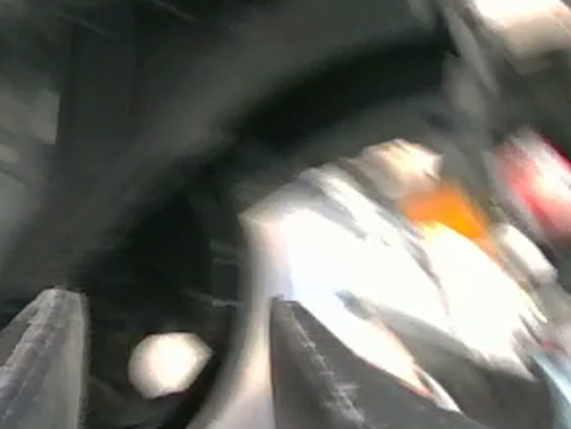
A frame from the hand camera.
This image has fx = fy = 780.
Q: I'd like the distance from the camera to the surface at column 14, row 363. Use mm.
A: 100 mm
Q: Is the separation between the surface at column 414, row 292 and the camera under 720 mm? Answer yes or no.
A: No
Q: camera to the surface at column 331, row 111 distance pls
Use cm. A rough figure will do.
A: 21 cm
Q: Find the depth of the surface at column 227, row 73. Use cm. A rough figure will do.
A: 18 cm
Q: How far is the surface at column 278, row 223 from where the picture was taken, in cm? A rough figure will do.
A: 79 cm
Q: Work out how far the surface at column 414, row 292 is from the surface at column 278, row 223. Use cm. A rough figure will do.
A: 35 cm
